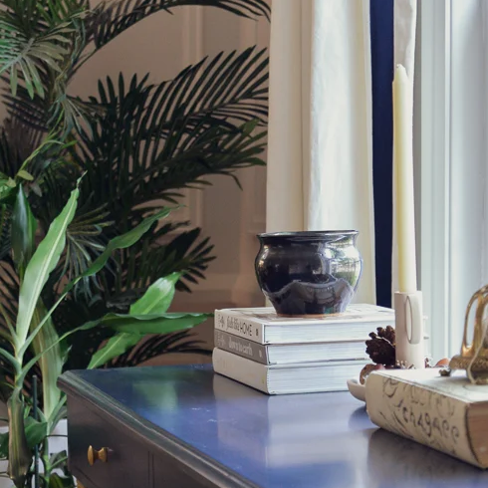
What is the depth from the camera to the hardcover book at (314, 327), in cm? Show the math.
Edge pixels: (213, 326), (393, 320)
True size parallel to the image plane ~ 23.3 cm
Apparent size = sqrt((393 - 213)**2 + (326 - 320)**2) = 180 px
Focal length ~ 1210 px
Depth = focal length * true size / apparent size = 1210 * 23.3 / 180 = 156.6 cm
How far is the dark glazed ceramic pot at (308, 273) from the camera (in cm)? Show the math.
Edge pixels: (255, 269), (362, 269)
True size parallel to the image plane ~ 14.3 cm
Apparent size = 362 - 255 = 107 px
Depth = focal length * true size / apparent size = 1210 * 14.3 / 107 = 161.7 cm
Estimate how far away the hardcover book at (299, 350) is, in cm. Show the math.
Edge pixels: (214, 345), (366, 358)
True size parallel to the image plane ~ 19.3 cm
Apparent size = sqrt((366 - 214)**2 + (358 - 345)**2) = 153 px
Depth = focal length * true size / apparent size = 1210 * 19.3 / 153 = 152.6 cm
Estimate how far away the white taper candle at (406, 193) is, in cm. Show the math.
Edge pixels: (400, 65), (406, 293)
True size parallel to the image plane ~ 26.8 cm
Apparent size = sqrt((406 - 400)**2 + (293 - 65)**2) = 228 px
Depth = focal length * true size / apparent size = 1210 * 26.8 / 228 = 142.2 cm
